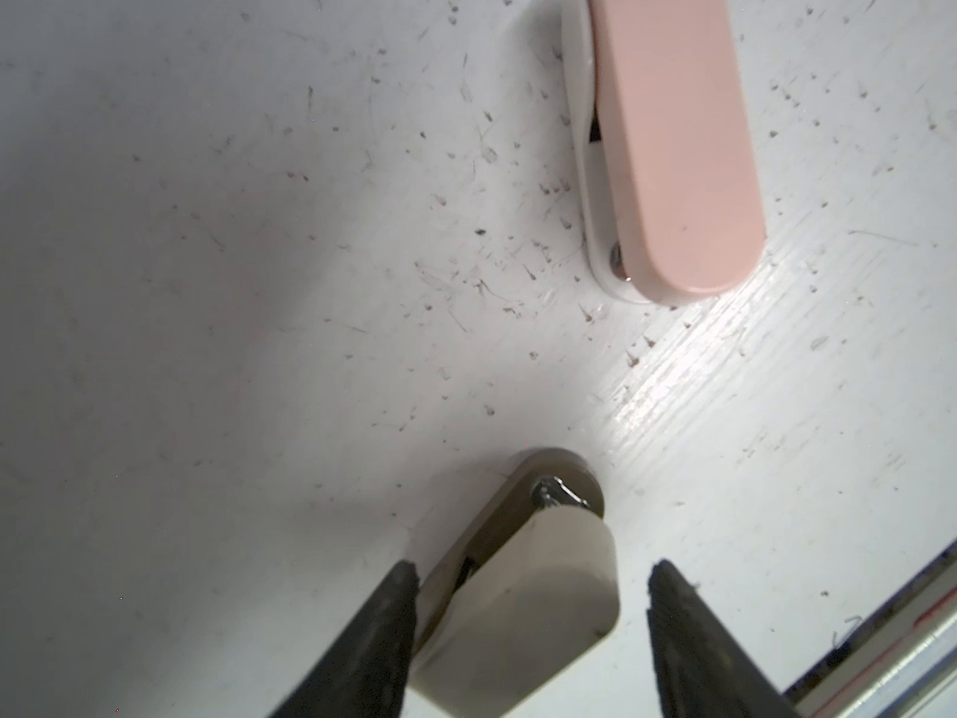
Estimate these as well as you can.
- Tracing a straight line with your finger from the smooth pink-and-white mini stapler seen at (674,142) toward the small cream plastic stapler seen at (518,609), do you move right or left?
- Left
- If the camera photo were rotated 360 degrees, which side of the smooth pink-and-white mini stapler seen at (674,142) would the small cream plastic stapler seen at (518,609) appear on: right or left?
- Left
